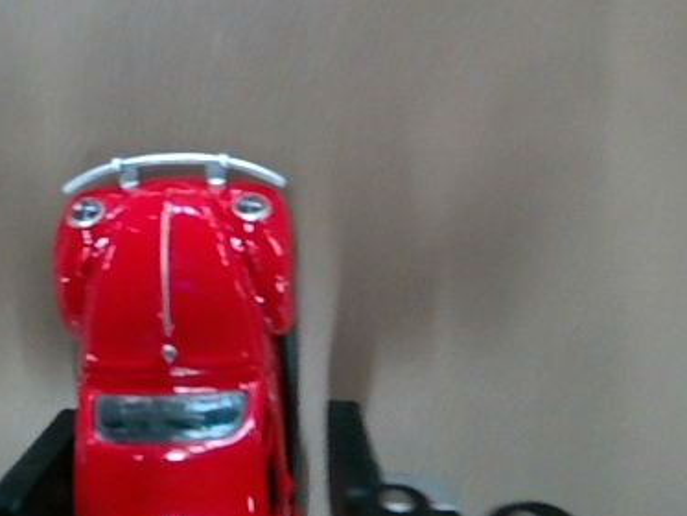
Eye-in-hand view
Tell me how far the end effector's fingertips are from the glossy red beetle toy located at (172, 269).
Approx. 5.9 cm

